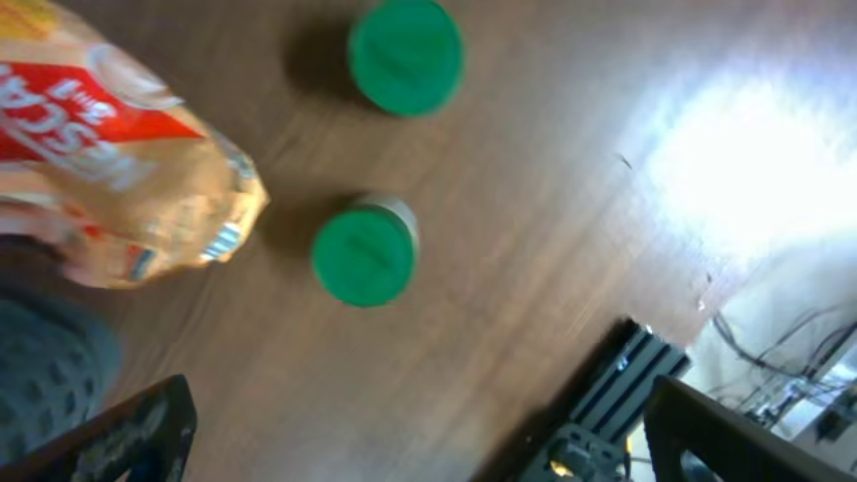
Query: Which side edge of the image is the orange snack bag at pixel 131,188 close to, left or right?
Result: left
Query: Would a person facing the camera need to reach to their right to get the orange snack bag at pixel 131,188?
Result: yes
